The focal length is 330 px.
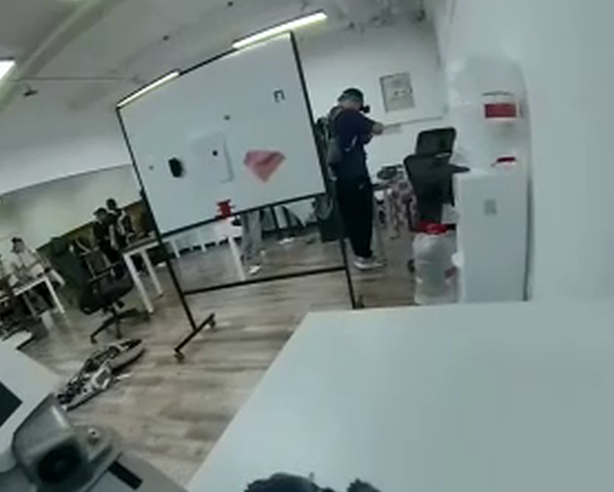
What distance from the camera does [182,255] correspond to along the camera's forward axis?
5.005 meters

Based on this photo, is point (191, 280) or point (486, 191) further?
point (191, 280)

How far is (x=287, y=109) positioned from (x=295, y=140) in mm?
169

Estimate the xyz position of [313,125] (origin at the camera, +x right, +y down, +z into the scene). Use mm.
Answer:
(32, -632, 1819)

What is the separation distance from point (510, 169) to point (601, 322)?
1153 millimetres

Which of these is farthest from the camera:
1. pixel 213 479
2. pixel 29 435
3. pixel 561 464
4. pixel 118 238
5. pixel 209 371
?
pixel 118 238

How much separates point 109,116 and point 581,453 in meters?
5.897

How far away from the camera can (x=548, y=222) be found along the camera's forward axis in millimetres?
1052

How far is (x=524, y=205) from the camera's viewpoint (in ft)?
4.144

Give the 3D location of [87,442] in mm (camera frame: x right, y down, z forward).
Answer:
(-96, 76, 111)

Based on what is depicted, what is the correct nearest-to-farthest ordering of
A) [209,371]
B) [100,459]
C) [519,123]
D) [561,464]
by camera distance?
1. [100,459]
2. [561,464]
3. [519,123]
4. [209,371]

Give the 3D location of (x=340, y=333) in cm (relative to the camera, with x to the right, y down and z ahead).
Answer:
(4.1, 10.6, 40.3)

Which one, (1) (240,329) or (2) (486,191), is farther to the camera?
(1) (240,329)

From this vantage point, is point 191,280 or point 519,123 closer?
point 519,123

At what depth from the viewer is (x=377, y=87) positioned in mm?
4488

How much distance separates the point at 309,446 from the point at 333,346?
6.23 inches

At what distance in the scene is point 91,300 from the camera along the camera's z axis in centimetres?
283.4

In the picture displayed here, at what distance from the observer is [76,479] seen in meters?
0.100

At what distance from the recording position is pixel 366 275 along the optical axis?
2891 mm

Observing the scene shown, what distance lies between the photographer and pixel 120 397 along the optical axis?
179.9cm

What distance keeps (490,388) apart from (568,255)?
0.900m

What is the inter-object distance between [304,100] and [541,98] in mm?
1116

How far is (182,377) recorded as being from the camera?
73.58 inches
